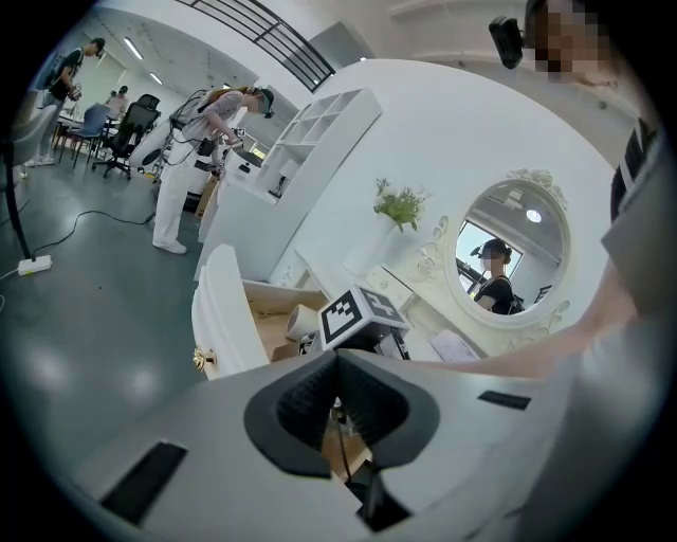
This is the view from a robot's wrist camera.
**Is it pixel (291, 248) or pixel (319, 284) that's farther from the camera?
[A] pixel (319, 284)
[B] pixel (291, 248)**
B

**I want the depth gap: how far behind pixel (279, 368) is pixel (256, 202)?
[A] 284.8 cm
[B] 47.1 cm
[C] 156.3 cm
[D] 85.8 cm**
D

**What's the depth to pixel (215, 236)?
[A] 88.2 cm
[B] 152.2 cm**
A

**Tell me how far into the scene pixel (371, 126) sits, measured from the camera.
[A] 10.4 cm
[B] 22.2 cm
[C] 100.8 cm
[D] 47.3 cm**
C

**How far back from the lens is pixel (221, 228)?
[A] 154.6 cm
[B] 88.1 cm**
B

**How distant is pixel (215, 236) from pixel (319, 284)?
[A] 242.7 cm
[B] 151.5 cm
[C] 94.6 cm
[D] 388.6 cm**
C

